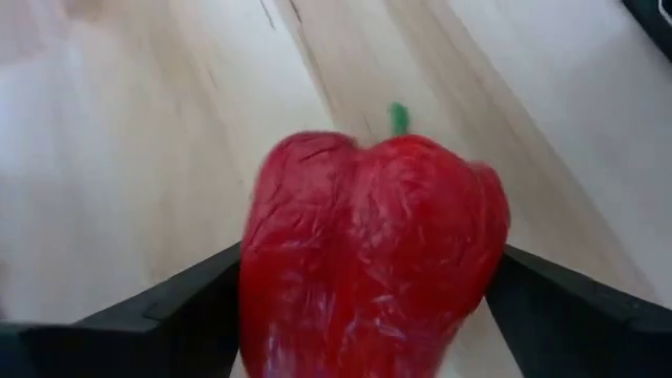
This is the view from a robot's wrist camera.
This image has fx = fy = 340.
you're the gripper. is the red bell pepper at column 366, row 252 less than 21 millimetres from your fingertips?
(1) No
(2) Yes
(1)
